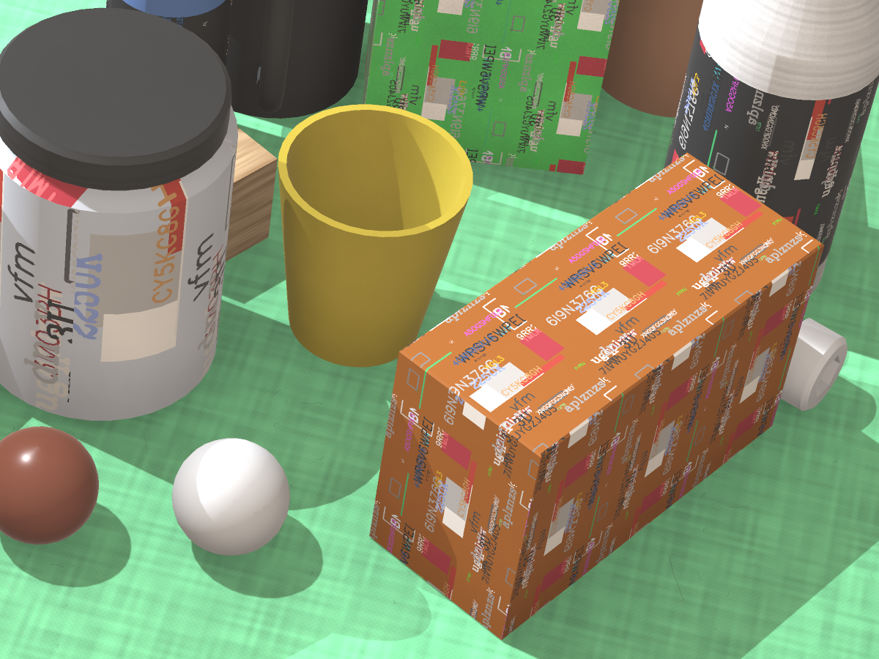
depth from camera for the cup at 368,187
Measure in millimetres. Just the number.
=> 1137
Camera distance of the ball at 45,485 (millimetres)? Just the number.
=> 1026
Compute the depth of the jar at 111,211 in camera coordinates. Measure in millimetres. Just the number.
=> 1019
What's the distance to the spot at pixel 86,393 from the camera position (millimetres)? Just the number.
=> 1079
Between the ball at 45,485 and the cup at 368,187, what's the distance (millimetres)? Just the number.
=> 184
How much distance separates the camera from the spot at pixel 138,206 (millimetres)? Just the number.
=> 1021
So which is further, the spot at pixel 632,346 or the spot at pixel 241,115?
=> spot at pixel 241,115
